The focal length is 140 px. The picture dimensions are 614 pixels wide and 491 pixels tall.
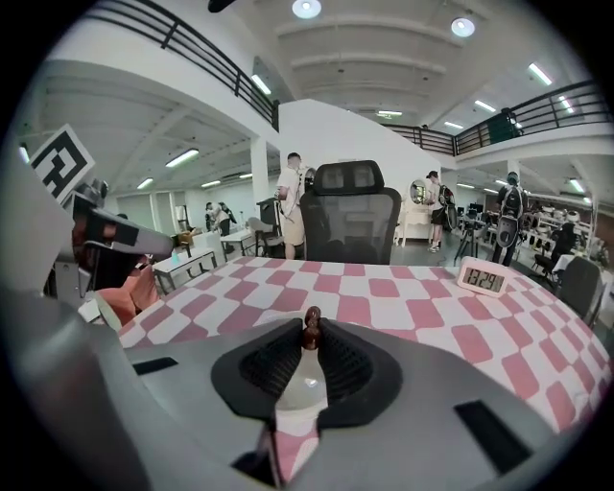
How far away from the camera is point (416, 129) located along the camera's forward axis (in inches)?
151.33

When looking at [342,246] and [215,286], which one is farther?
[342,246]

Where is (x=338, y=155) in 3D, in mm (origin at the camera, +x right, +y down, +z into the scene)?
(682, -2210, 3172)

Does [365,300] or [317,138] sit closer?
[365,300]

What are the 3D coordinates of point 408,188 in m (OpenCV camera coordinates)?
(2.474, -1.467, 3.119)

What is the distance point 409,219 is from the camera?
10.085 feet

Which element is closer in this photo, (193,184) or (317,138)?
(317,138)

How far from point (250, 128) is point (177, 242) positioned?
6.244 meters

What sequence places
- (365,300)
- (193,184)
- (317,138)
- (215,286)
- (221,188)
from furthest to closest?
(221,188), (193,184), (317,138), (215,286), (365,300)

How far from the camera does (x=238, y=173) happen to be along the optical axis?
5.374 metres

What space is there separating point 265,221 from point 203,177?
5.493 meters

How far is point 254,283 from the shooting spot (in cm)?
40.7

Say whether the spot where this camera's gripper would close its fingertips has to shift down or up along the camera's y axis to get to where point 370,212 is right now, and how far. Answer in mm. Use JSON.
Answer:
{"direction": "up", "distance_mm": 226}

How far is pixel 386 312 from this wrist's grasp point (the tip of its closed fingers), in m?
0.264

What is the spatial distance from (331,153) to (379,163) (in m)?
1.195

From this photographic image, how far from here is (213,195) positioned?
21.213 feet

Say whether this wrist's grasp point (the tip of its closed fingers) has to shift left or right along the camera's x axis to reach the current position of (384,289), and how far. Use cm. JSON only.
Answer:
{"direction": "right", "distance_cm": 20.8}

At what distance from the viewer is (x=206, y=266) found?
9.327 ft

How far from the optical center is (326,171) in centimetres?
71.8

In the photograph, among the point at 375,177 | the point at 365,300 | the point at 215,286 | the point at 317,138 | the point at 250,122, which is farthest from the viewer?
the point at 317,138

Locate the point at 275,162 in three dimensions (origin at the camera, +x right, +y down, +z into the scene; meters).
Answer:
(-1.257, -3.079, 4.818)

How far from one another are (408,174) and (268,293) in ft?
13.716

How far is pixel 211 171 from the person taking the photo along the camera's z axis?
4.839 meters

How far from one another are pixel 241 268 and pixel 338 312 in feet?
1.223

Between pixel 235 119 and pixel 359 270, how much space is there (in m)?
2.886

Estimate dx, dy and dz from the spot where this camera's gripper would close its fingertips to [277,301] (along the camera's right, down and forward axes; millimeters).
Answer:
(-71, 81, 228)

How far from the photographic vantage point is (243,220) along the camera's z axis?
658.1cm
